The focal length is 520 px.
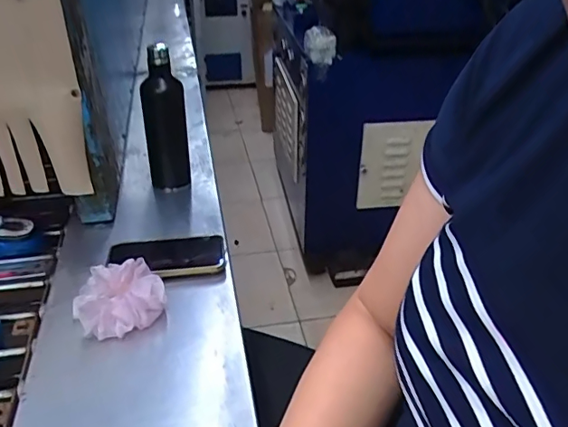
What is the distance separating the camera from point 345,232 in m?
1.99

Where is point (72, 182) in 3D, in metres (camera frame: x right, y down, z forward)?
(-0.389, -0.058, 0.952)

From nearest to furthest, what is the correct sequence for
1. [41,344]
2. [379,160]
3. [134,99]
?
[41,344] < [134,99] < [379,160]

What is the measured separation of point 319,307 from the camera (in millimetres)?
1843

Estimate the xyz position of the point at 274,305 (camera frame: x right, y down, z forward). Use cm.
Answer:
(-3.4, 32.4, 182.3)

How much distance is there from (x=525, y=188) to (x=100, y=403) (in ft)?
1.59

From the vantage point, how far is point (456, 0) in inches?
57.65

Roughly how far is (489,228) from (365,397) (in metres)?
0.18

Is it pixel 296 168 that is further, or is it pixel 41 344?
pixel 296 168

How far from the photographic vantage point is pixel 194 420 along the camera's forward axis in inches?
20.96

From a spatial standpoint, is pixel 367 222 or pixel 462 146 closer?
pixel 462 146

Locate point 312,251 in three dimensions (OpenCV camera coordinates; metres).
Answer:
(0.108, 0.142, 1.954)

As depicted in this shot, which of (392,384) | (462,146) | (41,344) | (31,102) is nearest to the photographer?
(462,146)

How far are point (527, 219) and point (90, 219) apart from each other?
2.369 ft

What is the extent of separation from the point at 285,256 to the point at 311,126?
575 millimetres

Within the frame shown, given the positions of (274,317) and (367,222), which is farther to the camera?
(367,222)

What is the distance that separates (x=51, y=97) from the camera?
72.0cm

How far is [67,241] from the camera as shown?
0.81 metres

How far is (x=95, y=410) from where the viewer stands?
545 mm

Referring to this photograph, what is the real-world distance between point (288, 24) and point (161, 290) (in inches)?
70.32

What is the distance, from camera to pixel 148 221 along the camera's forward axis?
0.87 metres

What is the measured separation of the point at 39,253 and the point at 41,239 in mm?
35

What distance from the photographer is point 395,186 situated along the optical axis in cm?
182.8
